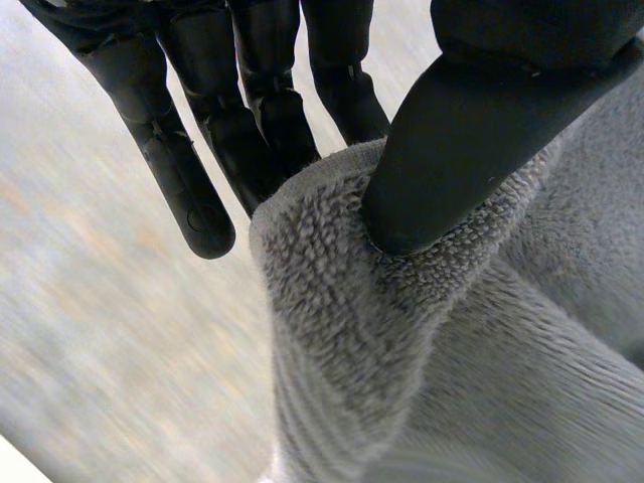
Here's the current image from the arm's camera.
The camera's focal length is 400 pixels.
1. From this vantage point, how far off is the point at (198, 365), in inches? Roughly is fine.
24 inches
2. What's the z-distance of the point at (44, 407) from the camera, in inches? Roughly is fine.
22 inches
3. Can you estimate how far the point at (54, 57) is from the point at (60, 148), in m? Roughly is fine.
0.14 meters
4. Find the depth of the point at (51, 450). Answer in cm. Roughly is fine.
56 centimeters
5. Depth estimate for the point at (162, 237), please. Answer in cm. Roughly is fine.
61 centimeters
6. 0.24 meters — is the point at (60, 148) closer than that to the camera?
no
